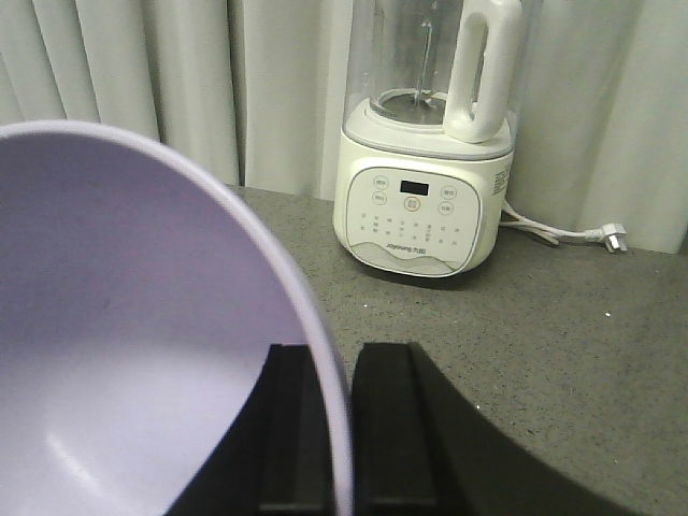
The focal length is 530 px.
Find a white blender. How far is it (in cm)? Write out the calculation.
Position in the image: (435, 81)
Edge pixels: (343, 124), (514, 141)
Size in the image = √((514 - 343)² + (141 - 124)²) = 172 px
Real size ≈ 19.1 cm
Distance from the camera = focal length × real size / size in the image = 530 × 19.1 / 172 = 58.9 cm
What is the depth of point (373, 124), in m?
0.60
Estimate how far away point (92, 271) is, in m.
0.15
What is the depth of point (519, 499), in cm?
6.3
